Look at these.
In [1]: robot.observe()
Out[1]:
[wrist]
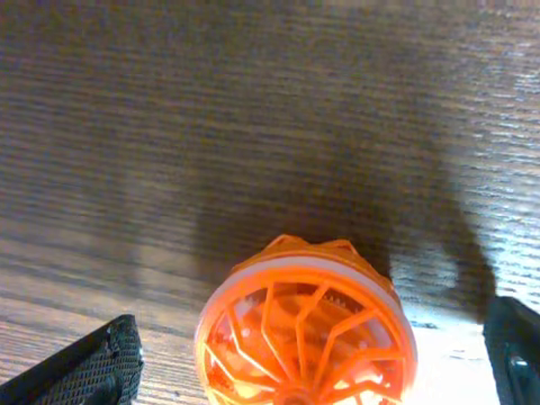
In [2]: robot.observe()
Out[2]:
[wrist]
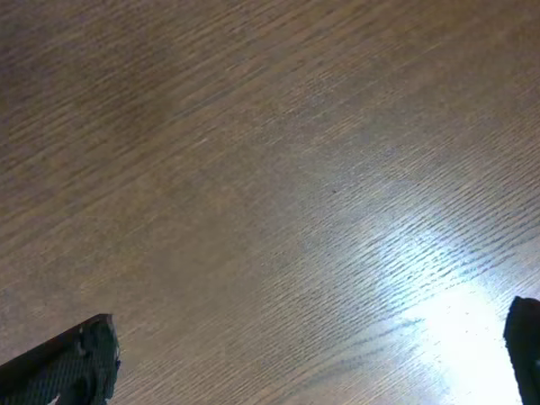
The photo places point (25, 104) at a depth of 173 millimeters.
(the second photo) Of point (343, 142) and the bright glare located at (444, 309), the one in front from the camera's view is point (343, 142).
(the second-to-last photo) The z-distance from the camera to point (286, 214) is 99 millimeters.
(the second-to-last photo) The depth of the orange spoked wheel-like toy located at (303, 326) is 77 millimeters.
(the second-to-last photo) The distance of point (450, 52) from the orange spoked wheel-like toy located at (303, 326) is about 71 millimeters.
